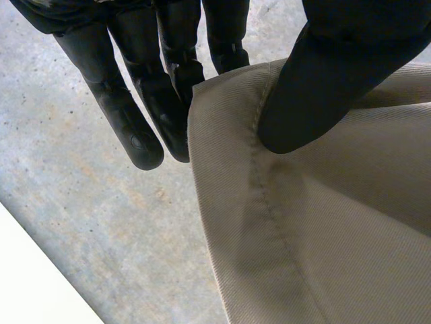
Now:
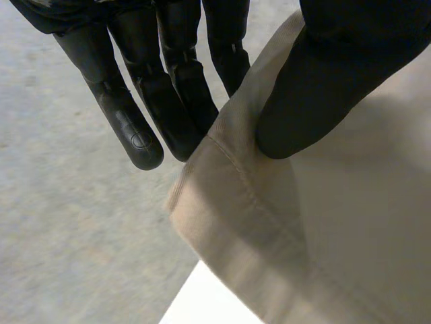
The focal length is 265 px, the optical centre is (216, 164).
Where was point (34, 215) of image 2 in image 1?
[179, 249]
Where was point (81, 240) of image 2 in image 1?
[203, 272]
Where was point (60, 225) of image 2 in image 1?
[193, 259]
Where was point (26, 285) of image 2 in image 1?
[168, 293]
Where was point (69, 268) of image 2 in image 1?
[193, 289]
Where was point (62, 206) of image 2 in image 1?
[196, 247]
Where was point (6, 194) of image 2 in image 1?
[167, 233]
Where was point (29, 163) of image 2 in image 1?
[182, 216]
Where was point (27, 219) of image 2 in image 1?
[175, 251]
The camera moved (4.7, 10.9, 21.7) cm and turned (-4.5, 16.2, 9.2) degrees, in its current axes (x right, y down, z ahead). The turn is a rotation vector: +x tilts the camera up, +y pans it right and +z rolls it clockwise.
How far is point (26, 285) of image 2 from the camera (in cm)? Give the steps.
Same point in image 1: (168, 293)
Lens distortion: small
Corrected for the turn = (168, 293) rotated by (4.5, -16.2, -9.2) degrees = (110, 290)
Shift in x = 110 - 26 = 84 px
Pixels from centre = 110 - 216 = -106 px
Depth = (focal length × move right - pixels from centre × move ahead) / shift = (265 × 4.7 - (-106) × 21.7) / 84 = (1245.5 - (-2300.2)) / 84 = 3545.7 / 84 = 42.2 cm
